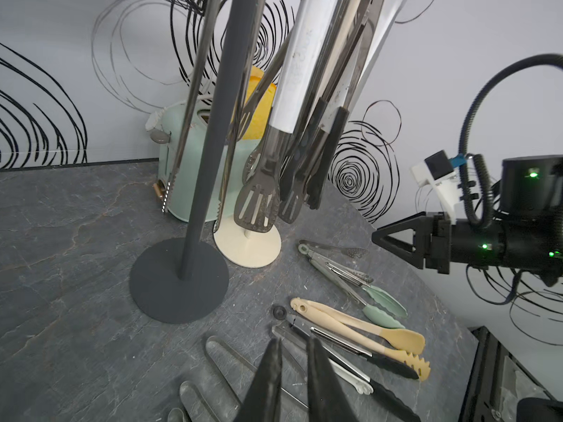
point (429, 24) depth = 54.9 centimeters
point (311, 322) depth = 40.2 centimeters
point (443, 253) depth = 28.4 centimeters
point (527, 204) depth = 24.8 centimeters
